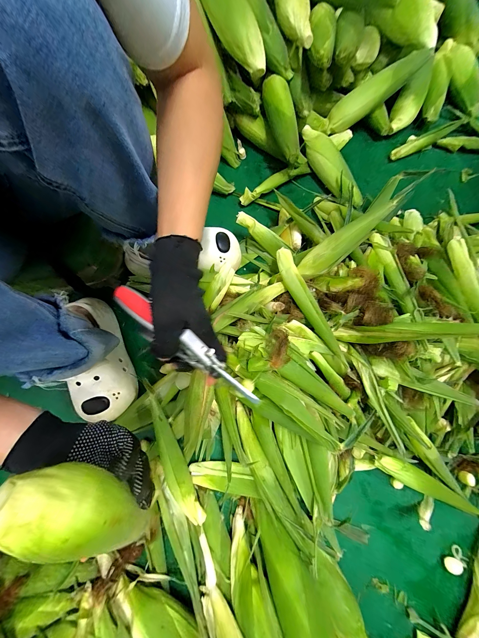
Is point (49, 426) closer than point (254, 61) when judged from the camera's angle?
Yes

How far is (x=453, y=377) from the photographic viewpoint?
0.411m

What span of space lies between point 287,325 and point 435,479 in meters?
0.397

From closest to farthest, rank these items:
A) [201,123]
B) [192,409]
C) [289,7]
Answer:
[201,123], [192,409], [289,7]

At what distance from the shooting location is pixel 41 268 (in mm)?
384

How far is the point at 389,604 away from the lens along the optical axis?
1.324ft

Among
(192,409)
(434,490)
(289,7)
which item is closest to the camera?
(192,409)

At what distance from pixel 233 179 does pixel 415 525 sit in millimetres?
847

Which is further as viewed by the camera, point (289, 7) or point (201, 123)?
point (289, 7)

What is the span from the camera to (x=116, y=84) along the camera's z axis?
165 millimetres

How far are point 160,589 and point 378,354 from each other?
0.547 meters

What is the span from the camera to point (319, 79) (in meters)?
0.528

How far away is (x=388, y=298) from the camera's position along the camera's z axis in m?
0.376

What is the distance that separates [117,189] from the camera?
0.773 feet

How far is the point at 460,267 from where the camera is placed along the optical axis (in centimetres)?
40.2

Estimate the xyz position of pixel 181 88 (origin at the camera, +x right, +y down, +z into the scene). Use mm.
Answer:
(-55, -221, 218)

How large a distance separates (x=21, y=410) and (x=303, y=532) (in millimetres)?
429

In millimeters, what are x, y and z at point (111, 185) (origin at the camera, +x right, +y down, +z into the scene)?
(-127, -133, 226)

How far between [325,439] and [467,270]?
0.382 metres

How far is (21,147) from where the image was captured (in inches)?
6.43

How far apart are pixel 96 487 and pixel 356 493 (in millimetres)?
475

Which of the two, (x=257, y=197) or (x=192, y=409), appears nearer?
(x=192, y=409)

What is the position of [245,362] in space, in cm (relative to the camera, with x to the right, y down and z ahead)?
(1.1, 7.1, 37.2)
